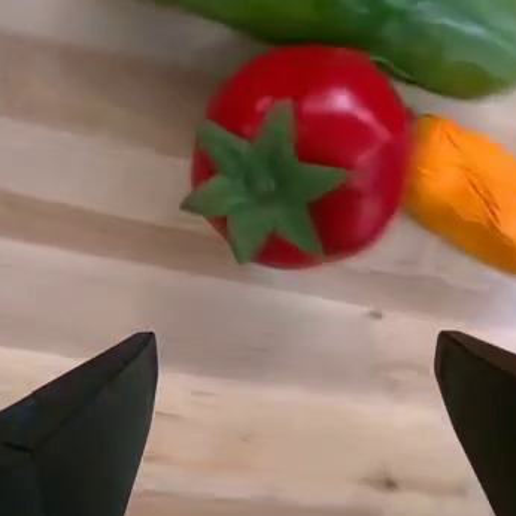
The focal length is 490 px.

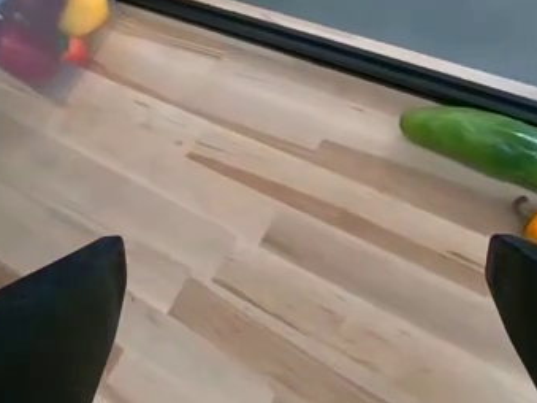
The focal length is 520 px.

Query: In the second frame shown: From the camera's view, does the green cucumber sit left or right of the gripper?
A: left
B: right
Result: B
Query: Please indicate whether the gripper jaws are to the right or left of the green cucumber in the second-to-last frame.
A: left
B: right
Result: A
